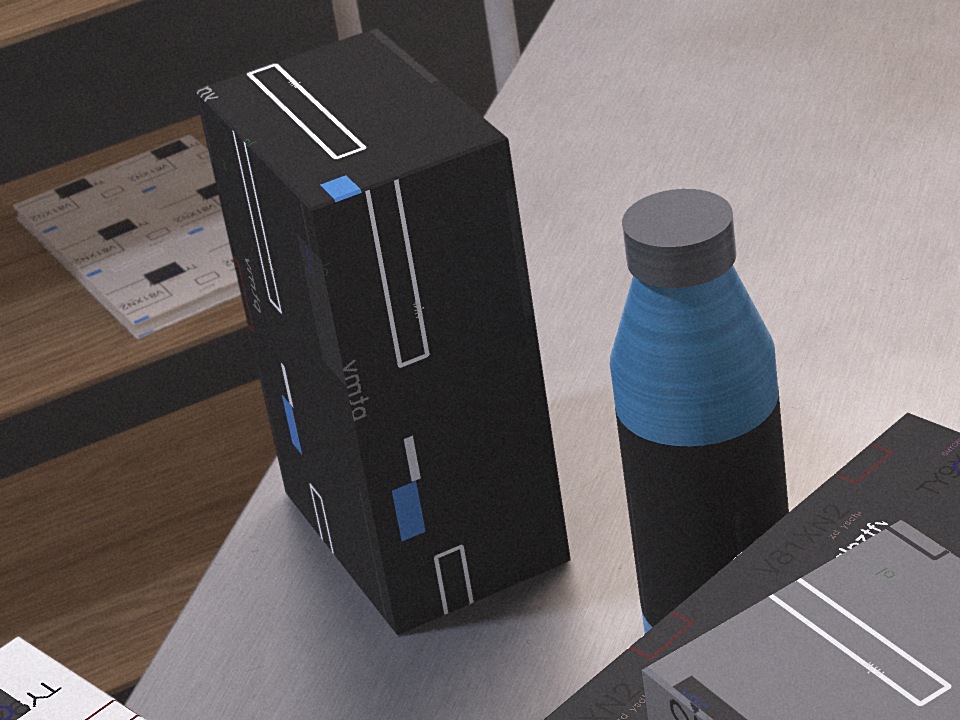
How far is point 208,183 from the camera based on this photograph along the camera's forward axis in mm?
1891

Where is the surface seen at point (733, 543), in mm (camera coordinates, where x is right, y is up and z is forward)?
(72, -52, 708)

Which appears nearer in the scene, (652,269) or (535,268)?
(652,269)

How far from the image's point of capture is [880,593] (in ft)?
1.459

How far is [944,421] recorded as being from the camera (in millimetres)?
829

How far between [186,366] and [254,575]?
1400 millimetres

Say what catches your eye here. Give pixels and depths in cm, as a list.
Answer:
- box (390, 322): 71.9 cm

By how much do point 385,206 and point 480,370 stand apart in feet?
0.223

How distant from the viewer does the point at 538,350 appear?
0.749 metres

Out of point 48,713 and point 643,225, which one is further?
point 643,225

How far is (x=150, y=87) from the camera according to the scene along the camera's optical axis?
265.7cm

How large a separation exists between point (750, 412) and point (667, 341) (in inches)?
1.28

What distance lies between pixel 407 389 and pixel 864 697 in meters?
0.326

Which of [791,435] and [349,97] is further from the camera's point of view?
[791,435]

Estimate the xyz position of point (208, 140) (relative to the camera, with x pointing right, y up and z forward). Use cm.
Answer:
(-8.3, 6.7, 76.6)

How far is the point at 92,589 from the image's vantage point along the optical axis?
194.3 centimetres

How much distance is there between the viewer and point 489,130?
712 millimetres

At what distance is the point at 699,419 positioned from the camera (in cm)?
68.3
